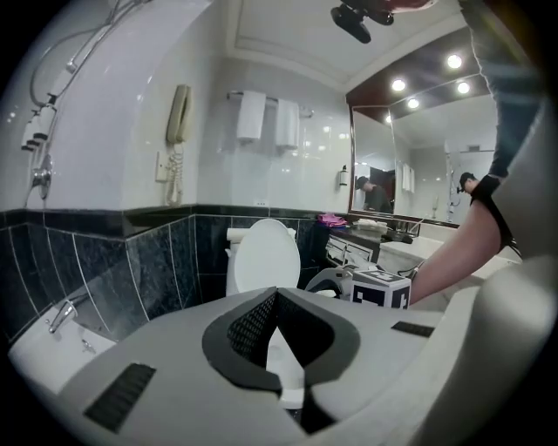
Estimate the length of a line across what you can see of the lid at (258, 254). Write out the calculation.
Real span ≈ 33.3 cm
Edge pixels: (235, 257), (298, 251)
Span in the image = √((298 - 235)² + (257 - 251)²) = 63 px
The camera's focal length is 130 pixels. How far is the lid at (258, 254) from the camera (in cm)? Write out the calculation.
Depth = focal length · real span / span in the image = 130 · 33.3 / 63 = 68.7 cm
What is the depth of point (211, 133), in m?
0.675
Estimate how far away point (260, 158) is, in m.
0.794
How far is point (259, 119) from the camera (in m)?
0.664
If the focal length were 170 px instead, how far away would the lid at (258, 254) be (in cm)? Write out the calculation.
Depth = focal length · real span / span in the image = 170 · 33.3 / 63 = 89.9 cm
